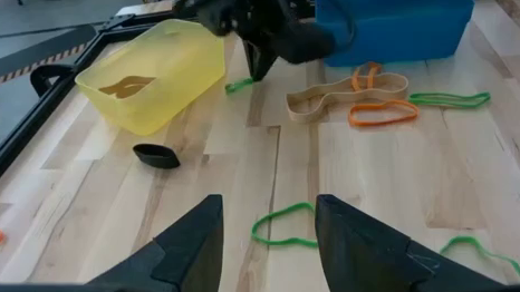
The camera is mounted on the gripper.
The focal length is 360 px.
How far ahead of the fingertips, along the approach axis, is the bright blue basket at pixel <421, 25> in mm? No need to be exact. About 370 mm along the axis.
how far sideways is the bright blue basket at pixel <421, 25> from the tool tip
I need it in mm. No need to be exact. Around 214 mm right.
